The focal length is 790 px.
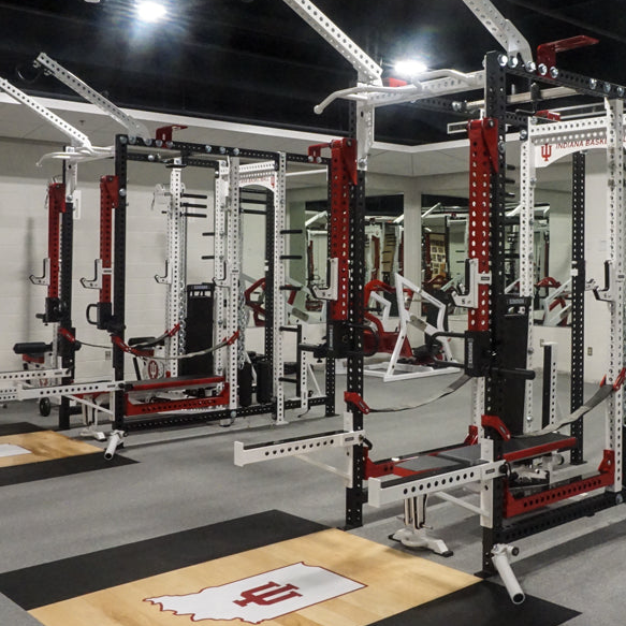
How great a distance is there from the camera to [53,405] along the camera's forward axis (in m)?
8.07

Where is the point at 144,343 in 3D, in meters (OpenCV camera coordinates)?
(-1.58, 0.28, 7.37)

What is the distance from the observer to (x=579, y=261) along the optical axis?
5187 millimetres

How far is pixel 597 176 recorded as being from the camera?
9803 mm

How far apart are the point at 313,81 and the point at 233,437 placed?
392 centimetres

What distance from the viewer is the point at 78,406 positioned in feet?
25.1

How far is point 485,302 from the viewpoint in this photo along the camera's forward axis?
11.8 feet

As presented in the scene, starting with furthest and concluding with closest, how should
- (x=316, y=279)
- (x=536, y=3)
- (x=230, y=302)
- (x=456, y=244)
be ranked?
(x=456, y=244), (x=316, y=279), (x=230, y=302), (x=536, y=3)

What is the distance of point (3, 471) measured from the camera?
559 cm

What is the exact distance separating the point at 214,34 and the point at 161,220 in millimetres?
2821

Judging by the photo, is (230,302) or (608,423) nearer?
(608,423)

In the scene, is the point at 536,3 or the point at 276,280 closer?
the point at 536,3

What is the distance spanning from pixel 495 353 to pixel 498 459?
19.6 inches

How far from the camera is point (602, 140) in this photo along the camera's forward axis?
4920 mm

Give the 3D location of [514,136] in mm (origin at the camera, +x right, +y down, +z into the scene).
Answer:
(2025, -1767, 7916)

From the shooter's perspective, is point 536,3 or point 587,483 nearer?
point 587,483

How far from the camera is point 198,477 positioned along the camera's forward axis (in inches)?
216

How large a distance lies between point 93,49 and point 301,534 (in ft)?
15.5

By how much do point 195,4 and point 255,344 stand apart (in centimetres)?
523

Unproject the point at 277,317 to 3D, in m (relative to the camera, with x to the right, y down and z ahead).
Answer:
(-0.33, 0.04, 7.32)

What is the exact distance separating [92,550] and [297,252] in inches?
353

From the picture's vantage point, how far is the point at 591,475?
15.2 feet

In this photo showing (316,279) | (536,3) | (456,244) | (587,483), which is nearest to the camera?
(587,483)
